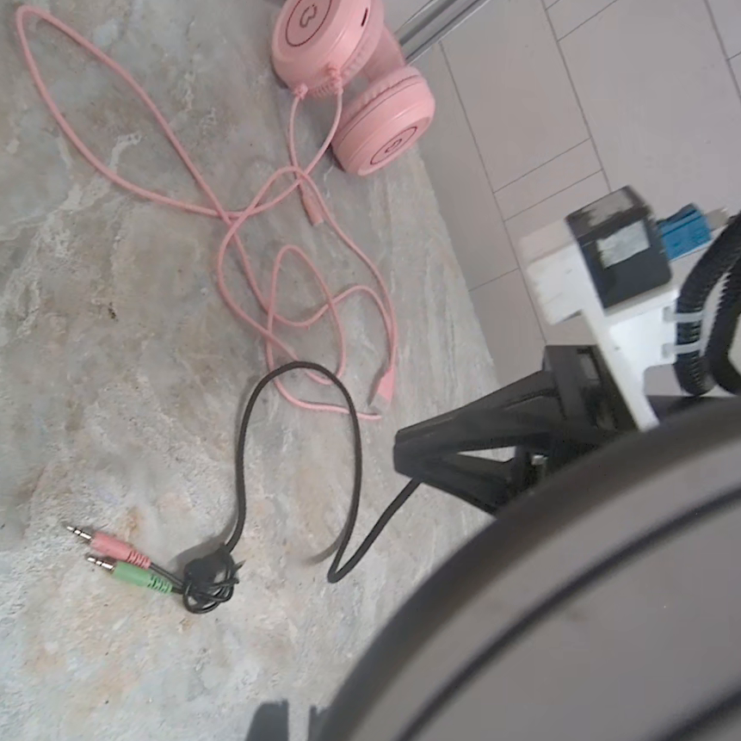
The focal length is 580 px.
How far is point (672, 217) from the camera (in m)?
0.217
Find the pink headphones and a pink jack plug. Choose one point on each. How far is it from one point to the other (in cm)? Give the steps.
Pink headphones: pixel (335, 42), depth ≈ 48.0 cm
Pink jack plug: pixel (105, 545), depth ≈ 30.4 cm
Offset in the image plane ≈ 37.5 cm
Depth offset = 48.0 − 30.4 = 17.6 cm
Straight-line distance = √(offset in the image plane² + depth offset²) = √(37.5² + 17.6²) = 41.4 cm
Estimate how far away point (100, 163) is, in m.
0.362
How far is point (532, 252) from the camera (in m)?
0.223
